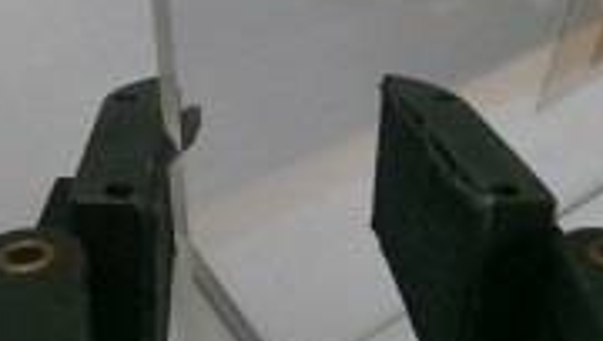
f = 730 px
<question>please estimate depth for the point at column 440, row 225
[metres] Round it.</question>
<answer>0.09 m.</answer>
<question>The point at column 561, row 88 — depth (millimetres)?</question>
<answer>222 mm.</answer>
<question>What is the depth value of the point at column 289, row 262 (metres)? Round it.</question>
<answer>0.17 m.</answer>
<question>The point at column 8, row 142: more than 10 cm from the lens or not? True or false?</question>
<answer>True.</answer>
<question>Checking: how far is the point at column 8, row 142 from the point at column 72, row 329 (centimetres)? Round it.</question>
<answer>13 cm.</answer>
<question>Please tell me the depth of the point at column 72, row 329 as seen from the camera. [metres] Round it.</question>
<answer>0.06 m.</answer>
